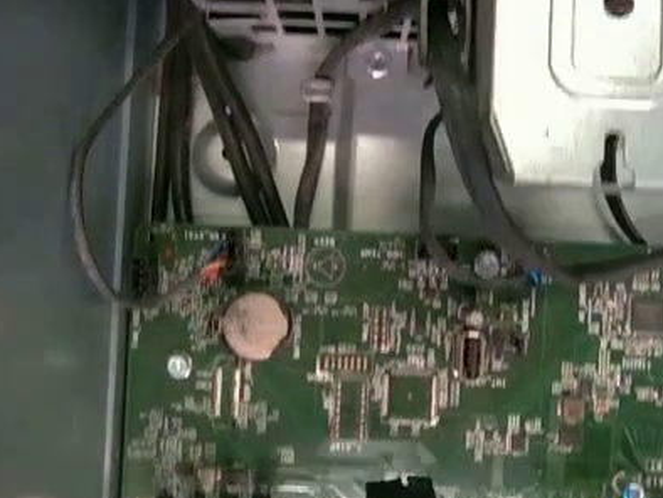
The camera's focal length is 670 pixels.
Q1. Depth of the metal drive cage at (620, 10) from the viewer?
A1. ~125 mm

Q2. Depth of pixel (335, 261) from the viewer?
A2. ~209 mm

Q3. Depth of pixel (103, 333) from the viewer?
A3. ~197 mm

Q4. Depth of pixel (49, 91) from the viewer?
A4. ~154 mm

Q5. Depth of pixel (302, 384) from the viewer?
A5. ~210 mm

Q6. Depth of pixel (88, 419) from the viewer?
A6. ~190 mm

